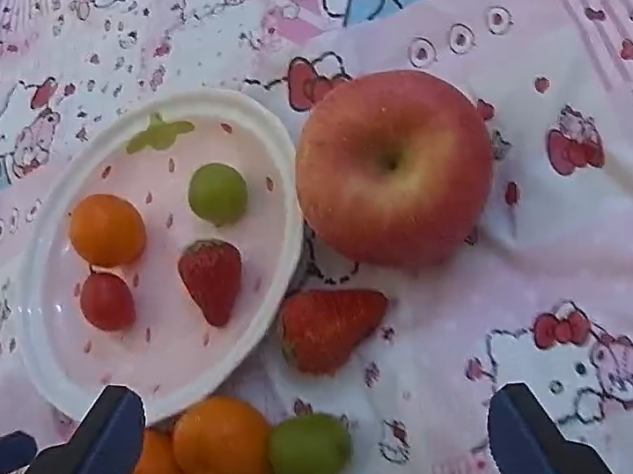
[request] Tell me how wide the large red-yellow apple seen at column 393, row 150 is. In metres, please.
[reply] 0.076 metres.
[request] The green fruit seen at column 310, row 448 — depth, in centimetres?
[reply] 19.5 centimetres.
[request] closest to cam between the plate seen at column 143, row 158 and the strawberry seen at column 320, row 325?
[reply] The strawberry.
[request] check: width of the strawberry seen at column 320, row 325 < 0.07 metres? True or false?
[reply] True.
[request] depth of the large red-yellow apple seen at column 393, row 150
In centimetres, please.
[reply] 19.9 centimetres.
